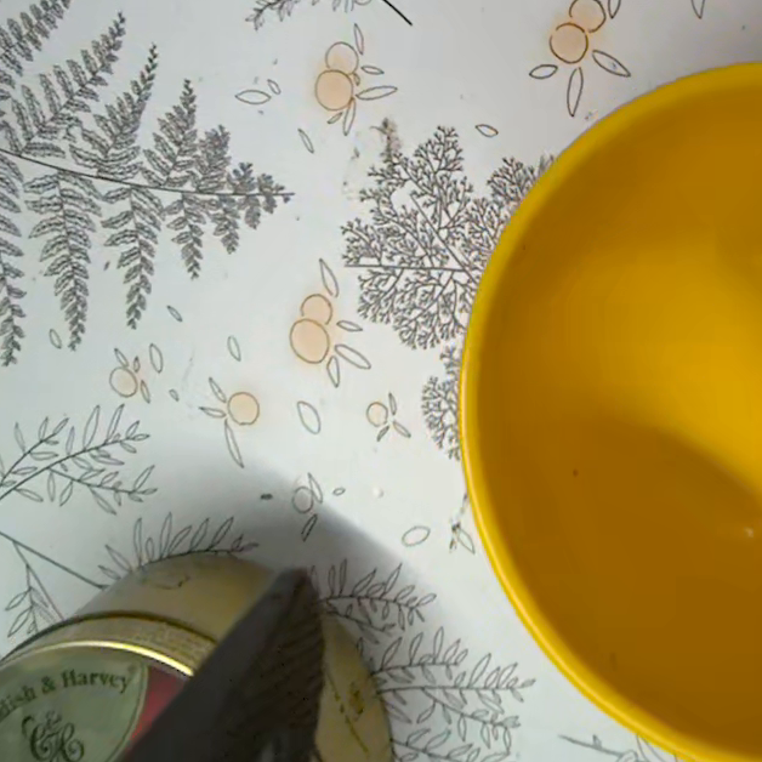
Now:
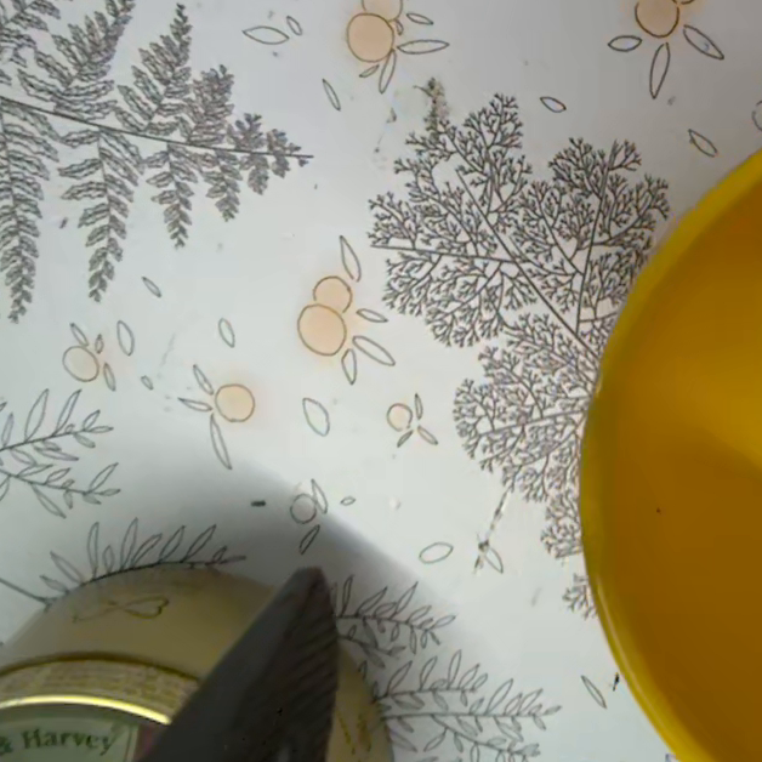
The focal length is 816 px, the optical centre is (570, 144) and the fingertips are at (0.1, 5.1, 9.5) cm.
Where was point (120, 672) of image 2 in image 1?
[144, 626]
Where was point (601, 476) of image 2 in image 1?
[499, 453]
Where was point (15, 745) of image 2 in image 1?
[57, 684]
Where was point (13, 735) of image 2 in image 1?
[56, 675]
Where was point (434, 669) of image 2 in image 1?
[421, 644]
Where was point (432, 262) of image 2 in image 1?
[396, 276]
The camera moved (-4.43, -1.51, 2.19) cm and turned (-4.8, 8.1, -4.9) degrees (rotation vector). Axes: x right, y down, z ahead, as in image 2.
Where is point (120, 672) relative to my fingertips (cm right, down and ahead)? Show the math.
In image 1: (144, 626)
Lens distortion: small
With the camera's turn undone = (144, 626) rotated by (4.8, -8.1, 4.9) degrees = (-32, 533)
Parallax in x = -32 - 120 = -152 px
Pixels from centre = -32 - 570 = -602 px
Depth = (focal length * move right - pixels from centre * move ahead) / parallax = (816 * (-4.43) - (-602) * 2.19) / (-152) = (-3614.88 - (-1318.38)) / (-152) = -2296.5 / (-152) = 15.1 cm
Right of the camera: about -8.4 cm
Down from the camera: about 9.1 cm
From the fingertips = (right, down, depth) - fingertips = (-8.4, 9.1, 15.1) - (0.1, 5.1, 9.5) = (-8.5, 4.0, 5.6) cm
Between the fingers? no
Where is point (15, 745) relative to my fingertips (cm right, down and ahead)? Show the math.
In image 1: (57, 684)
Lens distortion: small
With the camera's turn undone = (57, 684) rotated by (4.8, -8.1, 4.9) degrees = (-134, 590)
Parallax in y = 590 - 745 = -155 px
Pixels from centre = 590 - 144 = 446 px
Depth = (focal length * move down - pixels from centre * move ahead) / parallax = (816 * (-1.51) - 446 * 2.19) / (-155) = (-1232.16 - 976.74) / (-155) = -2208.9 / (-155) = 14.3 cm
Right of the camera: about -9.8 cm
Down from the camera: about 9.9 cm
From the fingertips = (right, down, depth) - fingertips = (-9.8, 9.9, 14.3) - (0.1, 5.1, 9.5) = (-9.9, 4.8, 4.8) cm
Between the fingers? no
